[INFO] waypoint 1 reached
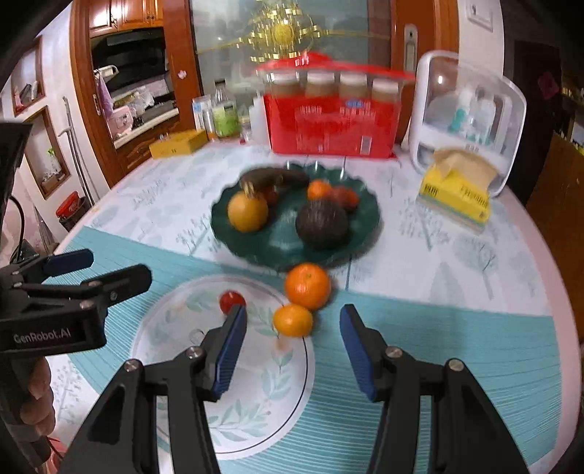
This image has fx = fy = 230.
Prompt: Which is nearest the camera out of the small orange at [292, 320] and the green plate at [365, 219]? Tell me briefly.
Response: The small orange, it seems.

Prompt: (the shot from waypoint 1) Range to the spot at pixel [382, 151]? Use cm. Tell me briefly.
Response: About 43.6 centimeters from the camera.

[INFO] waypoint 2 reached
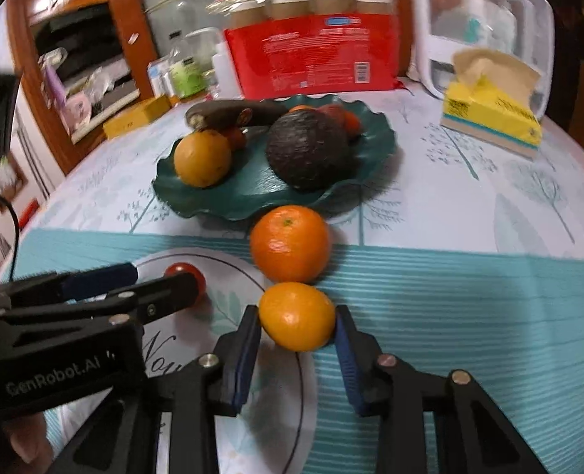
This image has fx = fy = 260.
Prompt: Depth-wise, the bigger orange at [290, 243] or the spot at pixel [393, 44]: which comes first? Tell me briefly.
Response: The nearer one is the bigger orange at [290, 243].

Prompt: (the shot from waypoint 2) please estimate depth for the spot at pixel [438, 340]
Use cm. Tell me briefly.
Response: Roughly 10.8 centimeters.

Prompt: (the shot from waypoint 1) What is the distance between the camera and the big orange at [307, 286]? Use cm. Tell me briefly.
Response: The depth is 20.5 centimeters.

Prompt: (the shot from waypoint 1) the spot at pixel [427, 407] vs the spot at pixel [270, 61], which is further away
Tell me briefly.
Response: The spot at pixel [270, 61] is further.

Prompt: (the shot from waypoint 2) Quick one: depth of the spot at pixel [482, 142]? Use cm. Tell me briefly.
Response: The camera is 22.8 centimeters from the spot at pixel [482, 142].

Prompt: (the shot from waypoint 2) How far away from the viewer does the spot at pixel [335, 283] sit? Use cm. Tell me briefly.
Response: 14.3 centimeters or so.

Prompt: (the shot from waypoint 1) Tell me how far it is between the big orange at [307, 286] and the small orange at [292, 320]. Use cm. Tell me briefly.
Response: Just about 3.5 centimeters.

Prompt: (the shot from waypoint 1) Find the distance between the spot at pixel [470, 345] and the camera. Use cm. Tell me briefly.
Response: Close to 17.1 centimeters.

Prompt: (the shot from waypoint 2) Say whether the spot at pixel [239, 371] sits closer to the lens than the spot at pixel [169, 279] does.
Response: Yes

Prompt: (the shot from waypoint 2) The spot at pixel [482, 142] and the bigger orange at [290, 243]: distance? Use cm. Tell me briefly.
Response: Roughly 27.9 centimeters.

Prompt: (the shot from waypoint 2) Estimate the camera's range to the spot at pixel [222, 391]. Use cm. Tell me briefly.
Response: The depth is 6.5 centimeters.

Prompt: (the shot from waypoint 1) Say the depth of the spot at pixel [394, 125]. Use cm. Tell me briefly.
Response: I'd estimate 38.7 centimeters.

